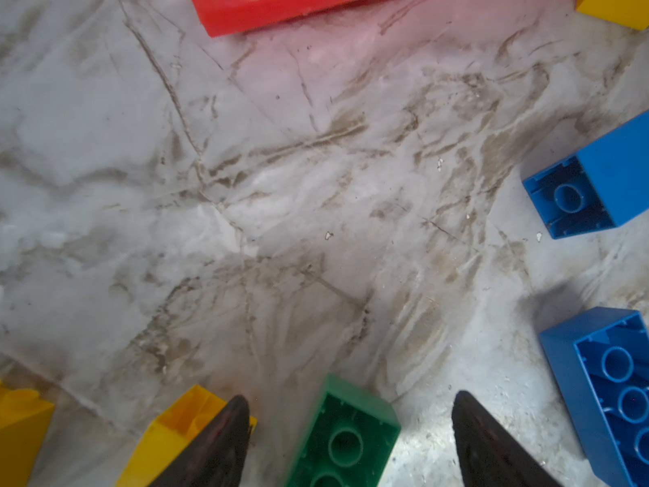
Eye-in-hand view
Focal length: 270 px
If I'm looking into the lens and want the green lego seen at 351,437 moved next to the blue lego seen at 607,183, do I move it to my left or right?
Left

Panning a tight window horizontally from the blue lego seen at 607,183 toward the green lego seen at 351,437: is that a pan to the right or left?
Left

